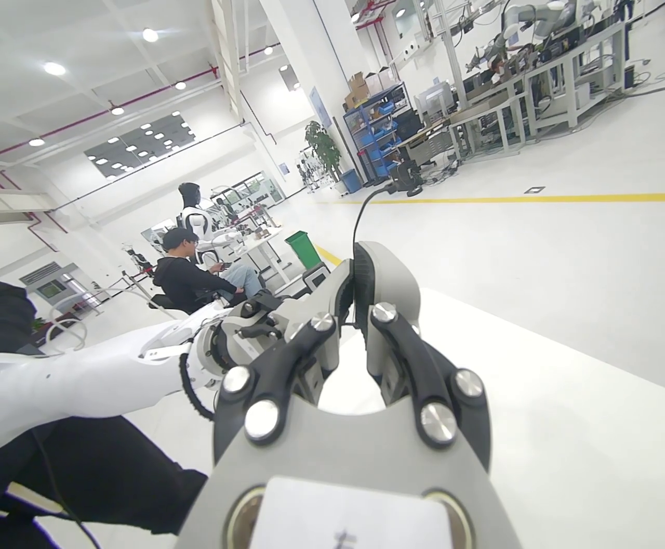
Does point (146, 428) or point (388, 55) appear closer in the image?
point (146, 428)

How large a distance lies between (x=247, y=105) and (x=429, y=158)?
186.77 inches

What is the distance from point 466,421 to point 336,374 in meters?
0.493

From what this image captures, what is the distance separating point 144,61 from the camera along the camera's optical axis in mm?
4251

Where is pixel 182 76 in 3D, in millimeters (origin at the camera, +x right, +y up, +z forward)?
(-3717, 3926, 5063)

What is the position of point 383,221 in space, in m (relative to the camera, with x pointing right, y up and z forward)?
(0.418, 0.477, 3.178)

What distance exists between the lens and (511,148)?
3133mm

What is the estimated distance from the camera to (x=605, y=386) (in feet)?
0.961

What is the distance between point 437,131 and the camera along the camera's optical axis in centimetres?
377.1

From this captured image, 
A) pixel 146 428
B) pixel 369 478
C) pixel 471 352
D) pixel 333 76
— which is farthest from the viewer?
pixel 333 76

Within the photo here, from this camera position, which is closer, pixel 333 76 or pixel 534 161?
pixel 534 161

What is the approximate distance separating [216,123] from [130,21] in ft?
6.869

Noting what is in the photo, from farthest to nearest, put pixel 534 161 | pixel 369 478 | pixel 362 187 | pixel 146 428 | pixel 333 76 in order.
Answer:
pixel 362 187
pixel 333 76
pixel 534 161
pixel 146 428
pixel 369 478

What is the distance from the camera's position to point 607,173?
1.809 m

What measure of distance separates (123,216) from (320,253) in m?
4.961

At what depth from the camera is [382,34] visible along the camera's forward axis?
18.284ft

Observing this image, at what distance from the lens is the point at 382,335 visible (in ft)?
0.282

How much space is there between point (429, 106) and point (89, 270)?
23.933 ft

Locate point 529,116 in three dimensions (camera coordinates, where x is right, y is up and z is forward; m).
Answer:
(2.303, 1.831, 3.025)

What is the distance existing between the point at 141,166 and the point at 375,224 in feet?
18.029

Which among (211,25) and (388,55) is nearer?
(211,25)

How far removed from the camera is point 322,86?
13.907 ft

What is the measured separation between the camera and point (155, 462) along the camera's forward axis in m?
0.644
